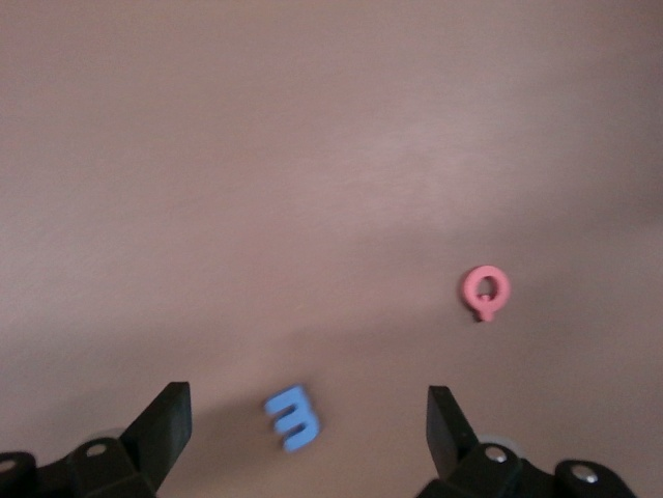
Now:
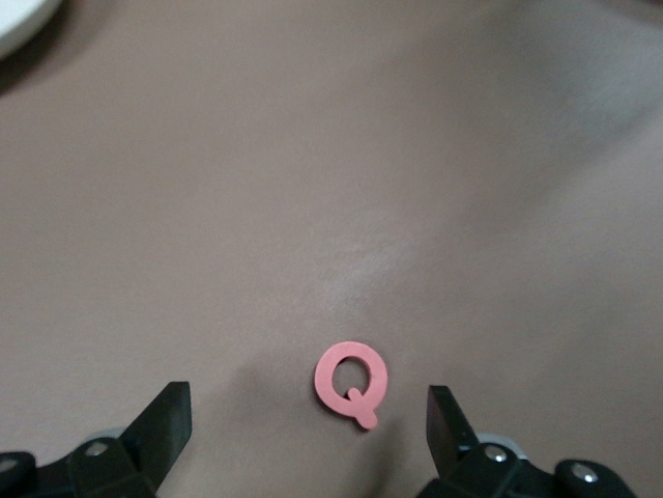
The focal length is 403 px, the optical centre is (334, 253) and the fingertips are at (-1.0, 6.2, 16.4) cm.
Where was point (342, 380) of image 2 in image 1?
[479, 289]
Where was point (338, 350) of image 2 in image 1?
[480, 270]
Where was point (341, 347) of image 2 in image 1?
[482, 268]
